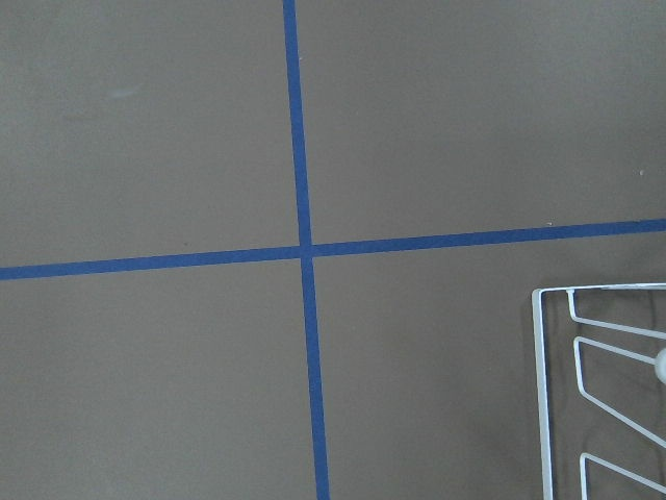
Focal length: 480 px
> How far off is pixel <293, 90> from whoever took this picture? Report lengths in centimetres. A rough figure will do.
41
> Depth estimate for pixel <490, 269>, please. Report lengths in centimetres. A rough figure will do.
39
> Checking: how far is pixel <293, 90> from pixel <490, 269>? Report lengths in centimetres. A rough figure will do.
22
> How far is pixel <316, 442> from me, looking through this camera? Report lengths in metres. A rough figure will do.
0.39
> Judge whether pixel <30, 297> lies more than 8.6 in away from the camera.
Yes
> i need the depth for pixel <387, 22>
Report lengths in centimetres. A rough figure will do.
41
